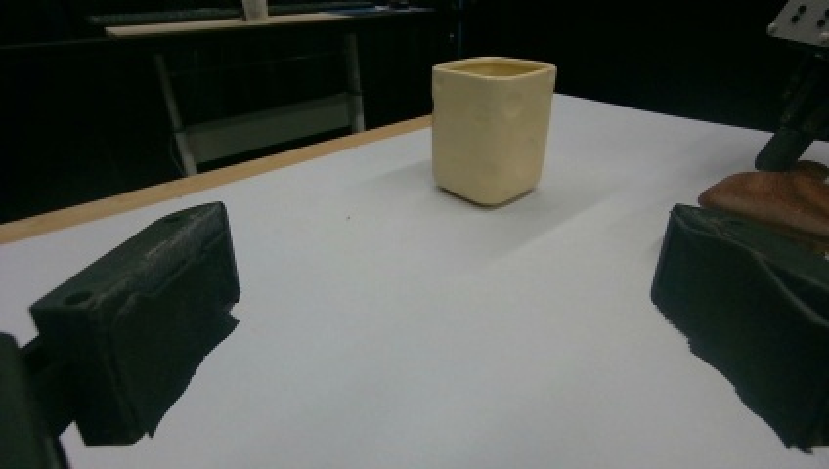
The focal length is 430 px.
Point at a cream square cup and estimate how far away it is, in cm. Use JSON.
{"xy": [495, 126], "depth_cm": 32.5}
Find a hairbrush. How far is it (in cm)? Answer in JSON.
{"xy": [773, 196], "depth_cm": 29.5}
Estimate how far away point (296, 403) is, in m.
0.202
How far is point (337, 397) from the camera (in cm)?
20.5
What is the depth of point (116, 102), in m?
1.431
